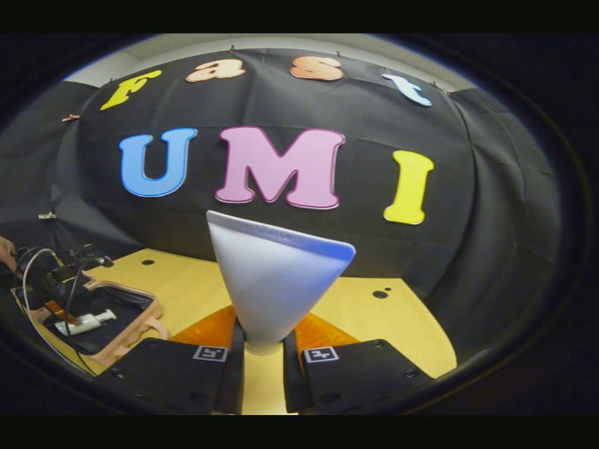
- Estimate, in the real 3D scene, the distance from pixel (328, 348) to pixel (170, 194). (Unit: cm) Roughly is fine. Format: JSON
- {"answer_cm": 69}
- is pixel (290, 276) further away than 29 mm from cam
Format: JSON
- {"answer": true}
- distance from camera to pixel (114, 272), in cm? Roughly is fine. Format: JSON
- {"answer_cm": 41}
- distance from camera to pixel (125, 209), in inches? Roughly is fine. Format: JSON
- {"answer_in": 20}
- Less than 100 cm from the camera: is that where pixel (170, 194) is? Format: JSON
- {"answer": true}
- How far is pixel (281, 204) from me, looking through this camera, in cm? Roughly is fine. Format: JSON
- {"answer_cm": 58}
